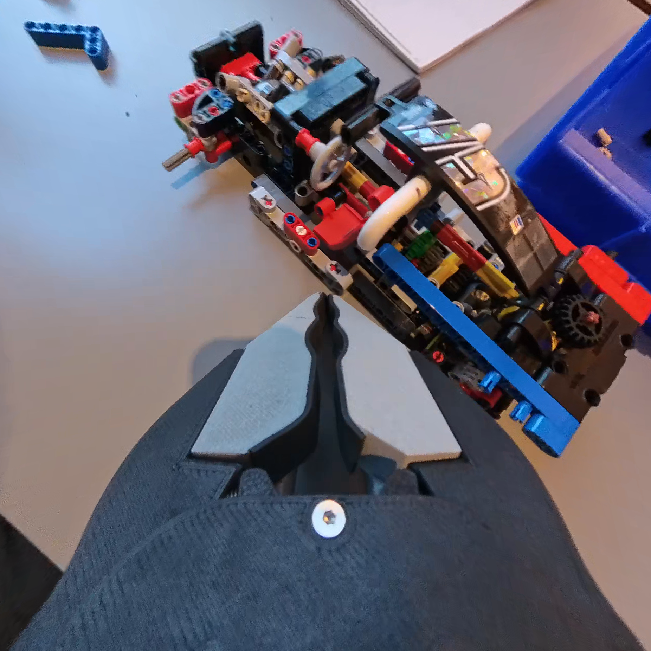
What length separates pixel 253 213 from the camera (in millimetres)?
160

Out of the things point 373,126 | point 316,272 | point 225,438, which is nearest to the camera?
point 225,438

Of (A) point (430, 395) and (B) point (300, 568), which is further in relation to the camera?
(A) point (430, 395)

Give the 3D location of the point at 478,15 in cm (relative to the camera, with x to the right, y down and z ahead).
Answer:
(12.2, -24.7, 22.4)

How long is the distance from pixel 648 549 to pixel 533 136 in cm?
26.2

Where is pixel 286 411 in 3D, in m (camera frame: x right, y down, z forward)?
(-0.010, 0.022, 0.074)

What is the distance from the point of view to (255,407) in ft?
0.25

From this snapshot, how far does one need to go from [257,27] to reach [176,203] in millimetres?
100

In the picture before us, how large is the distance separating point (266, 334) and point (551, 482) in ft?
0.55

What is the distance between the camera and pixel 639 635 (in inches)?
5.33

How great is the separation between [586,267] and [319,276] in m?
0.12

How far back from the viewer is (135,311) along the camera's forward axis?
5.55 inches

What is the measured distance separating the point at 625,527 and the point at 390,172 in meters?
0.22

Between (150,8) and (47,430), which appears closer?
(47,430)

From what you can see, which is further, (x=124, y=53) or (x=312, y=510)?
(x=124, y=53)

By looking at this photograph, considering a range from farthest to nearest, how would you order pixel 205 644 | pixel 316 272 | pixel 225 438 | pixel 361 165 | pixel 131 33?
pixel 131 33 → pixel 316 272 → pixel 361 165 → pixel 225 438 → pixel 205 644

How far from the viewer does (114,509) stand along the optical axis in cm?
5.5

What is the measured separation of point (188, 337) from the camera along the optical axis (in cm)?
14.2

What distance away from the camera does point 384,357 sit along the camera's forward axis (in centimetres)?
9.3

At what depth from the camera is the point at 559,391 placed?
10.8 cm

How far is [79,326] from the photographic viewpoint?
13.6cm

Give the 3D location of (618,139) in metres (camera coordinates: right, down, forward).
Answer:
(0.223, -0.141, 0.213)

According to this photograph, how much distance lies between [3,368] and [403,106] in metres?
0.20
